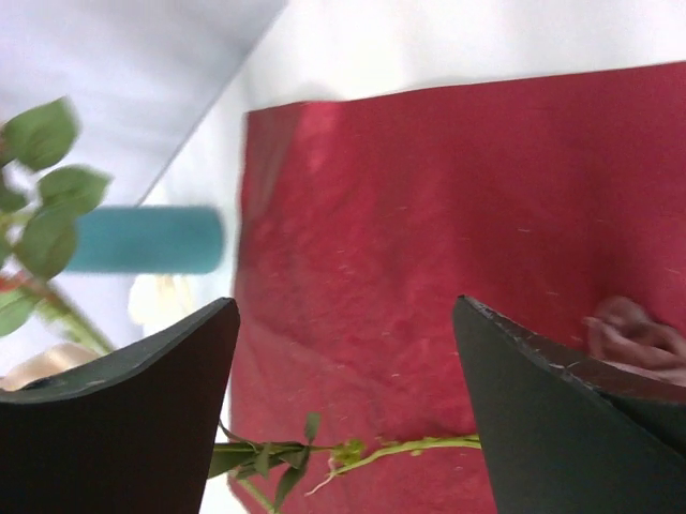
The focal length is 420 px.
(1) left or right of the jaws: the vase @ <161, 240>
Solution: Left.
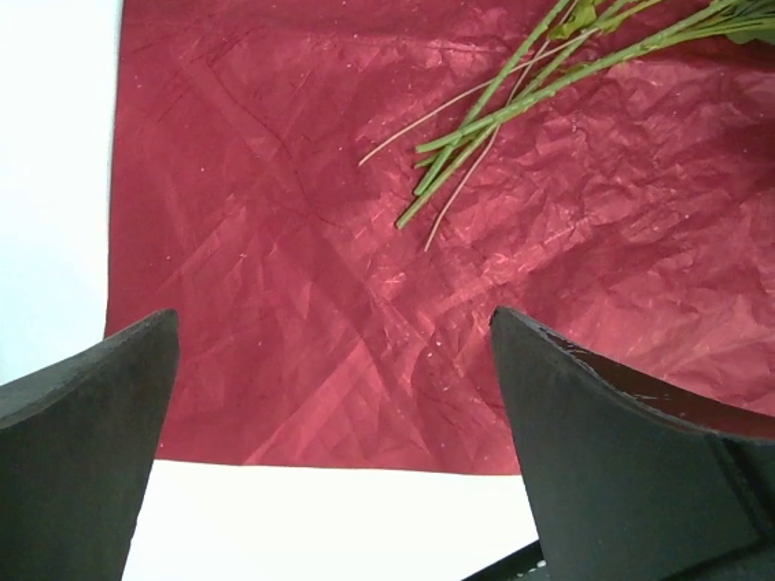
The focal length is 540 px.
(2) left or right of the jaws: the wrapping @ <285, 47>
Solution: Left.
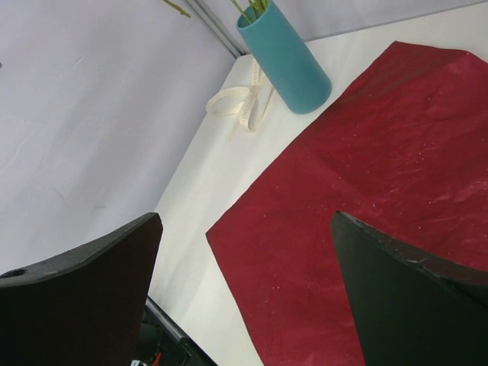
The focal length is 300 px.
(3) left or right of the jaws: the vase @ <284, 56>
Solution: Right.
